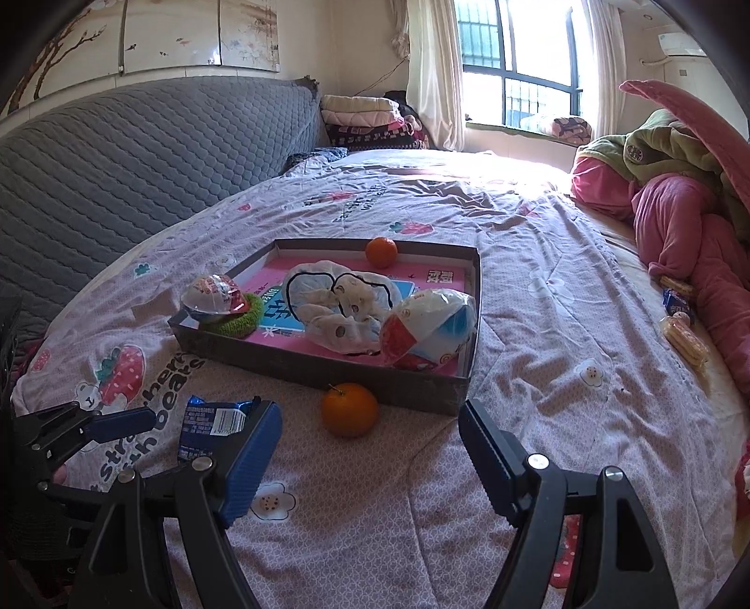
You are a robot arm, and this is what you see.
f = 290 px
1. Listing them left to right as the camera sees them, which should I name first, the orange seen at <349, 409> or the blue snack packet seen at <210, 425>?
the blue snack packet
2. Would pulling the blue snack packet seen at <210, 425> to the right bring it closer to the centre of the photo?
yes
